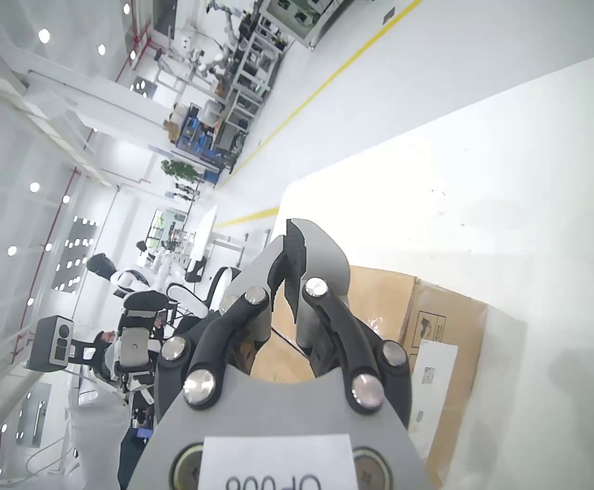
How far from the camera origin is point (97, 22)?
4.205m

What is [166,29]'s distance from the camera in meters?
5.075

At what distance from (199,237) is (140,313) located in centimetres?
217.3

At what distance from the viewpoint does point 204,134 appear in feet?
15.624

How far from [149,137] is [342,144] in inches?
192.26

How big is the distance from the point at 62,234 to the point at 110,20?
5290 mm

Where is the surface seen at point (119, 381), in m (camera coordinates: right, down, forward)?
(-0.240, 0.204, 0.303)

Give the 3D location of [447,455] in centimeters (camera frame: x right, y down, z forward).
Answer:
(18.6, 25.2, 22.9)

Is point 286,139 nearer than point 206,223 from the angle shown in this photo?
No

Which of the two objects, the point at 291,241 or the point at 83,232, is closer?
the point at 291,241

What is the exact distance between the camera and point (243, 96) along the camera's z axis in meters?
4.220

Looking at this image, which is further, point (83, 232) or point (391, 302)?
point (83, 232)

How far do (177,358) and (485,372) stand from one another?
341 mm

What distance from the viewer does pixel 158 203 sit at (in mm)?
6506

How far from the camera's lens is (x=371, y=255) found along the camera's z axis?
1.445 ft

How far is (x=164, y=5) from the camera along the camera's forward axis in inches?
189.82

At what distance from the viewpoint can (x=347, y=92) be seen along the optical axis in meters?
1.869
